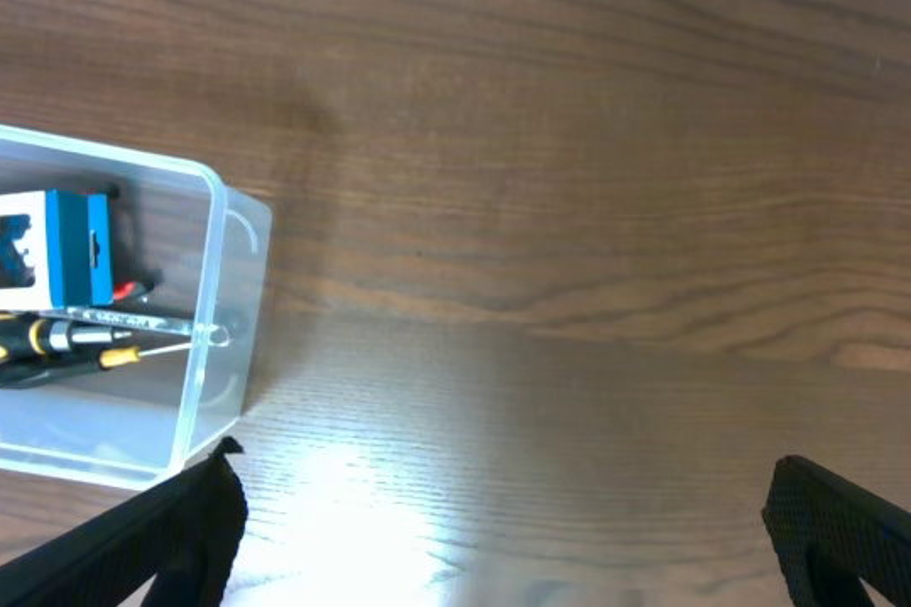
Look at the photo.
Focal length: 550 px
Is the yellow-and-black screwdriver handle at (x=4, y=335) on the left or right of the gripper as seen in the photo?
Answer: Left.
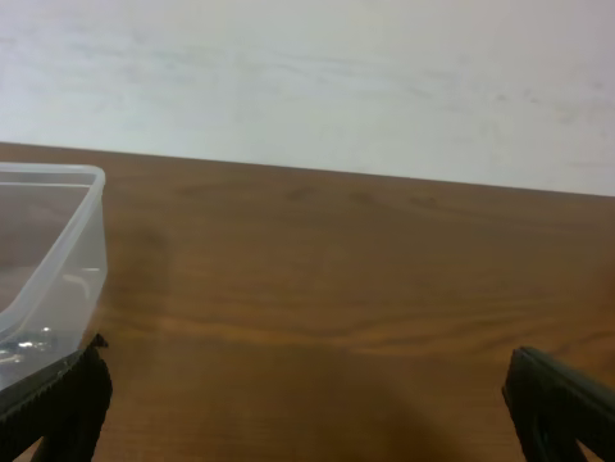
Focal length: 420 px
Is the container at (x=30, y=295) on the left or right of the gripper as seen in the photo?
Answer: Left.
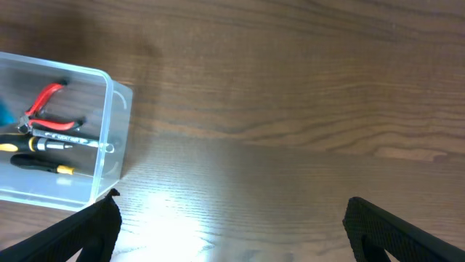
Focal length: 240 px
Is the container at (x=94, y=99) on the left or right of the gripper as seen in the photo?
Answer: Left.
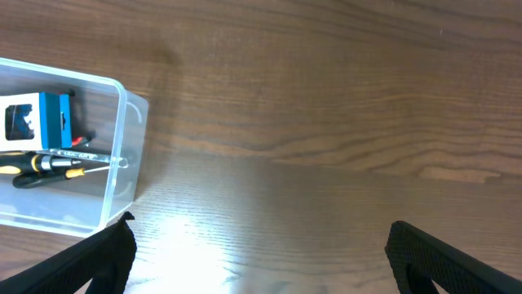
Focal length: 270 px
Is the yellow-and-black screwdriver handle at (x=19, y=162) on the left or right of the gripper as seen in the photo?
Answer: Left.
